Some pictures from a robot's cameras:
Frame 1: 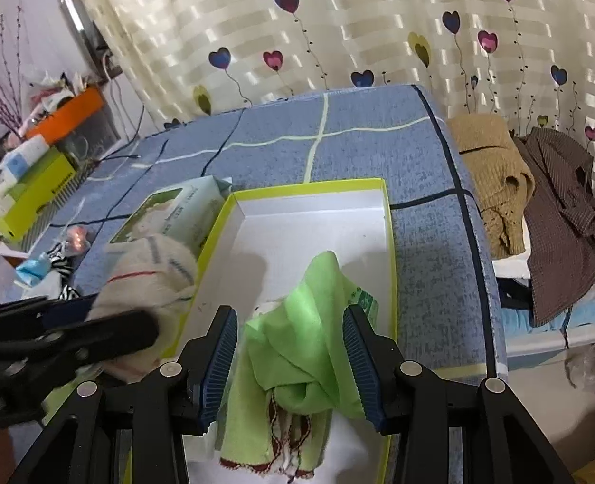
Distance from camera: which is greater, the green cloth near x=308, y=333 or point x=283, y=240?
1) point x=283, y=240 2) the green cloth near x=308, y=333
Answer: 1)
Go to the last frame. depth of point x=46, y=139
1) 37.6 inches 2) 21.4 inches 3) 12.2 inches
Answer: 2)
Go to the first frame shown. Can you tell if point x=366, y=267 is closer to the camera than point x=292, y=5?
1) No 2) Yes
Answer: 2)
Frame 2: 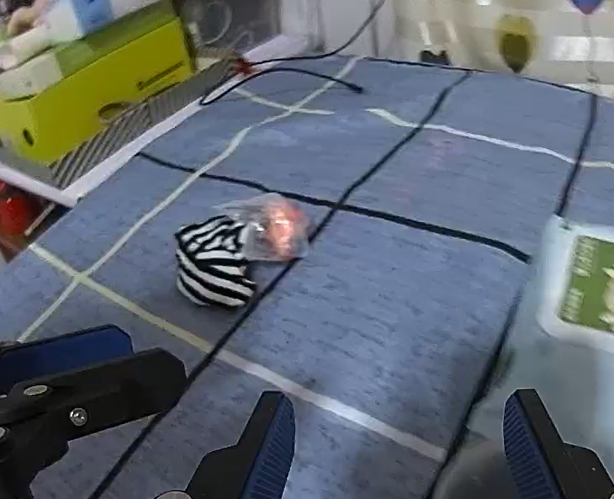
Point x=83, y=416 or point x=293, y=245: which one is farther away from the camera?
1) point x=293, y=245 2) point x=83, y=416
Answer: 1)
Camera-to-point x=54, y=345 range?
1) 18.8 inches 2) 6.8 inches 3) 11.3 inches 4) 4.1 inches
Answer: 2)
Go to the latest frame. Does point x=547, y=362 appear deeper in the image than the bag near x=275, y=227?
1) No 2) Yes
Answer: 1)
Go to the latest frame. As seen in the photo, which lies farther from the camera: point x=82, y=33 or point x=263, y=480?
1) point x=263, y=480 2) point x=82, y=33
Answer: 2)
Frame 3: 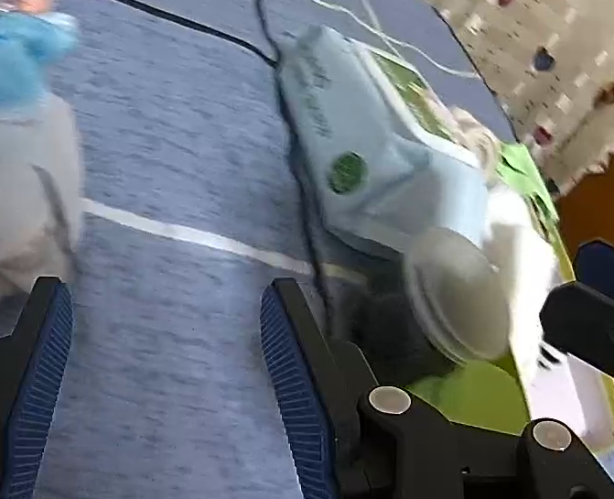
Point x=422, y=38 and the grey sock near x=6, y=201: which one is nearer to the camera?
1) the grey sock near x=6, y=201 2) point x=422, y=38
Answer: 1)
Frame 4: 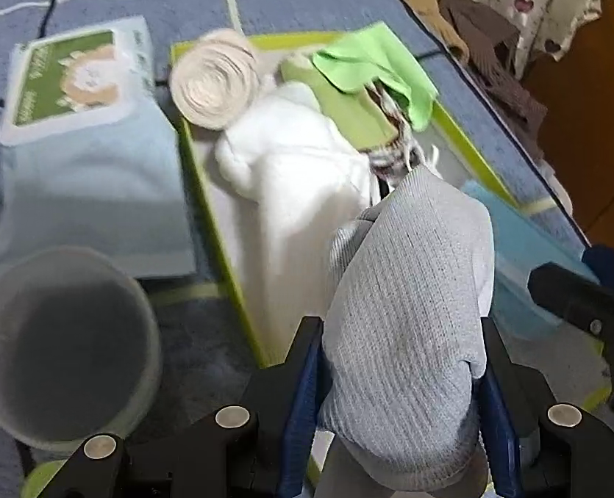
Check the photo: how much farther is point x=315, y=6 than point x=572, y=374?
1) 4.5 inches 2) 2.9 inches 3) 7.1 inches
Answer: 3)
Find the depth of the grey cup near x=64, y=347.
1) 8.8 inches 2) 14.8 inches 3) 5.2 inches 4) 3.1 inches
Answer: 3)
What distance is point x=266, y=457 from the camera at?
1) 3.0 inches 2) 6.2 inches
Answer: 1)
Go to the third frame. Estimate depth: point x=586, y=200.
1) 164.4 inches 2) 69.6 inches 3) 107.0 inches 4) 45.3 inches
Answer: 4)
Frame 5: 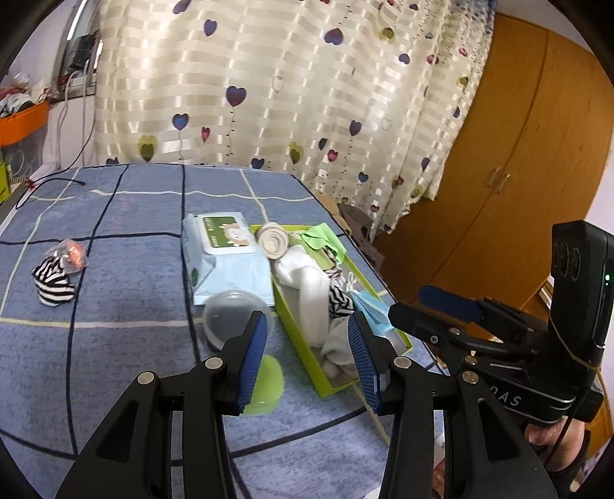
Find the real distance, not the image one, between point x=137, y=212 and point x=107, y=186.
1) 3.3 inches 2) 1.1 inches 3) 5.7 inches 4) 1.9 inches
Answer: 3)
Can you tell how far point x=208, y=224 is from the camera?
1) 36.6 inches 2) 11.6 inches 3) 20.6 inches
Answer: 2)
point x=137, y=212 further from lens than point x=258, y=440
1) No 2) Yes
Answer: 2)
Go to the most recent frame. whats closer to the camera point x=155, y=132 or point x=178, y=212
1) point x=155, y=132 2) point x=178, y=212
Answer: 2)
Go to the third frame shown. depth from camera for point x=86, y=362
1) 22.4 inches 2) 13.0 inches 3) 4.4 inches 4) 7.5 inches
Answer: 4)
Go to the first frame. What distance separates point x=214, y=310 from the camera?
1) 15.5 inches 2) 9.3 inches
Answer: 2)
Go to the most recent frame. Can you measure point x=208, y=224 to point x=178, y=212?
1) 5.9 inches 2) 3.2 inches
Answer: 1)
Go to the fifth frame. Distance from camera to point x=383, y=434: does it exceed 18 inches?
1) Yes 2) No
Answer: 2)
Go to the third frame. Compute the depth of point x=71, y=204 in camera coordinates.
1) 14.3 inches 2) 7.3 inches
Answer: 2)
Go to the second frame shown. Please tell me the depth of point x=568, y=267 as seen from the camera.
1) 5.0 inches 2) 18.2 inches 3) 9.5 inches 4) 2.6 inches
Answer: 3)
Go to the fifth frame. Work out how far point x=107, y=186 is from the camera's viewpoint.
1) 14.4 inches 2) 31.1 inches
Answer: 1)
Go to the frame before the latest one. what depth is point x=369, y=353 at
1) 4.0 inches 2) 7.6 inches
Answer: 1)
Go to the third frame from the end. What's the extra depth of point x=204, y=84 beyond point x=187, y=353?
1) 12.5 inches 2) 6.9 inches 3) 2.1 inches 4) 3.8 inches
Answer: 4)
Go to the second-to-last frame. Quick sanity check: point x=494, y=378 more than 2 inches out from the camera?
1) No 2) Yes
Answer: 2)
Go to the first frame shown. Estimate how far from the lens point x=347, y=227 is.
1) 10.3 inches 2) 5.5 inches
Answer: 1)
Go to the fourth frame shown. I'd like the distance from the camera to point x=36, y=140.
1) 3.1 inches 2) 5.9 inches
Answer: 2)
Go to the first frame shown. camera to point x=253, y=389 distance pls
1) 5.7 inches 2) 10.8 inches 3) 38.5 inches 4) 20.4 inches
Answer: 1)
